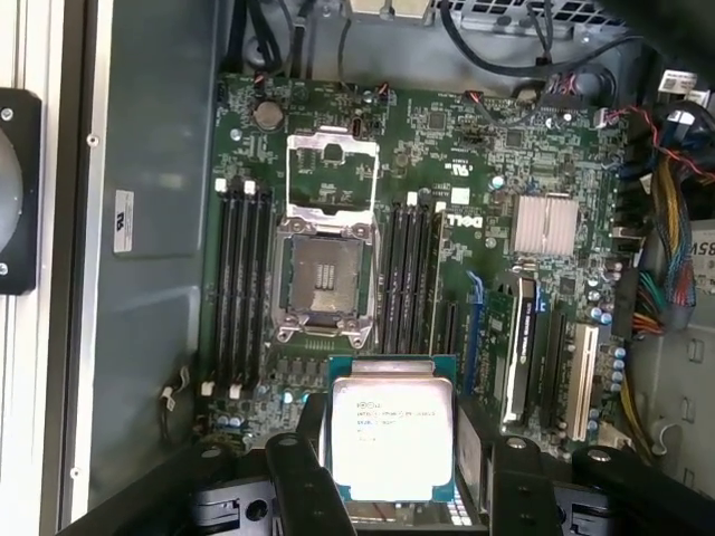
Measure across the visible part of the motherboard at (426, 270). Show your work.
Physical size ≈ 31.1 cm
Edges: (206, 259), (631, 282)
Size in the image = √((631 - 206)² + (282 - 259)²) = 426 px
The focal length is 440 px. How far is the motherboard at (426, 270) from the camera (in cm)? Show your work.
Depth = focal length · physical size / size in the image = 440 · 31.1 / 426 = 32.1 cm
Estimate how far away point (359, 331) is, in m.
0.328
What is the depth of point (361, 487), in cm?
15.2
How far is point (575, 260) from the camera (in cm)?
33.1
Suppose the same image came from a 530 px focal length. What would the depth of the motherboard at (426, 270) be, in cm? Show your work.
Depth = focal length · physical size / size in the image = 530 · 31.1 / 426 = 38.7 cm
